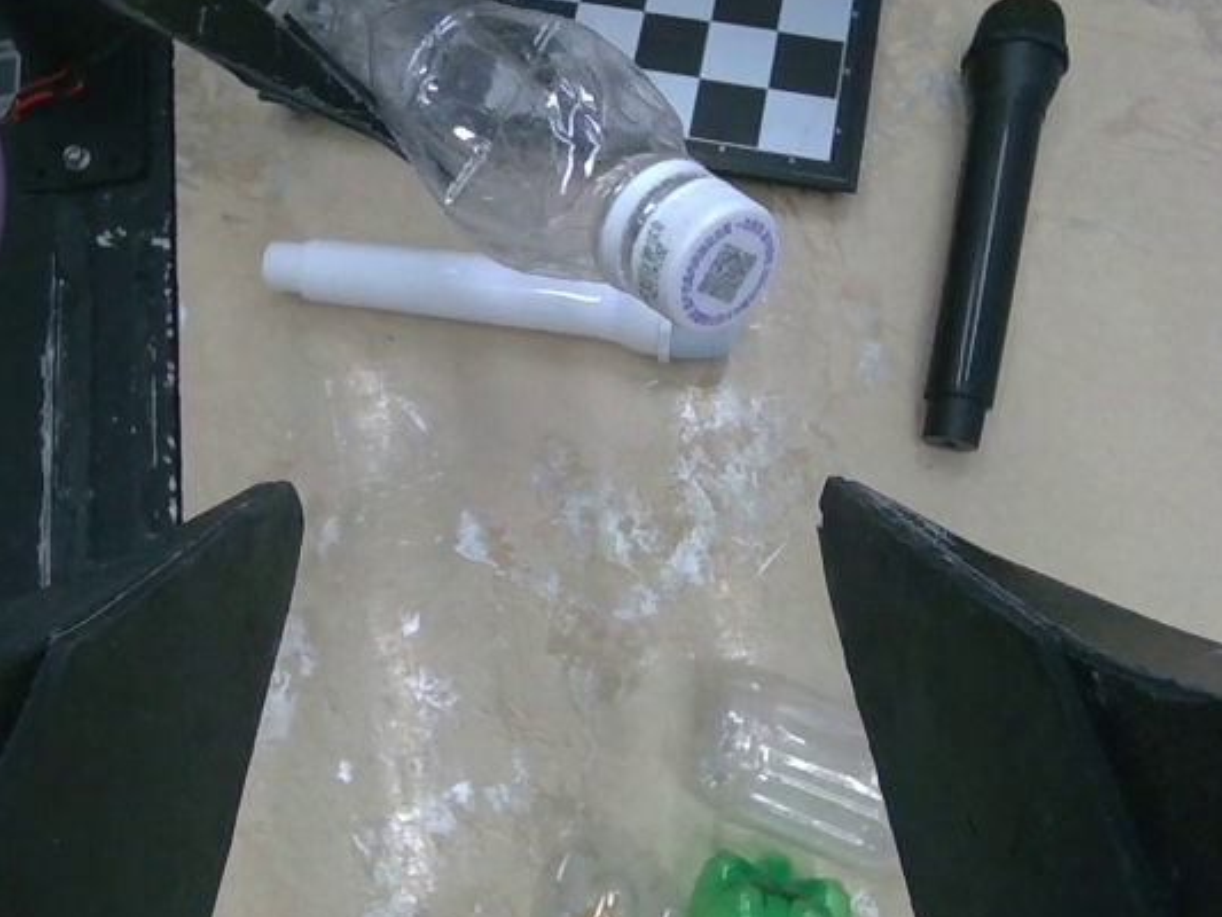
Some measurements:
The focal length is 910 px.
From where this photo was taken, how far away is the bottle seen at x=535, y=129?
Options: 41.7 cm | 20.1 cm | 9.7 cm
20.1 cm
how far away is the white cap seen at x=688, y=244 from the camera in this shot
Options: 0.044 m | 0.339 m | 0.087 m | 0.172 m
0.172 m
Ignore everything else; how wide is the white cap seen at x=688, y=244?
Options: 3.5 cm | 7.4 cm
3.5 cm
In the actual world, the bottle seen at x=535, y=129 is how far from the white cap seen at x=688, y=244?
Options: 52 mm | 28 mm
52 mm
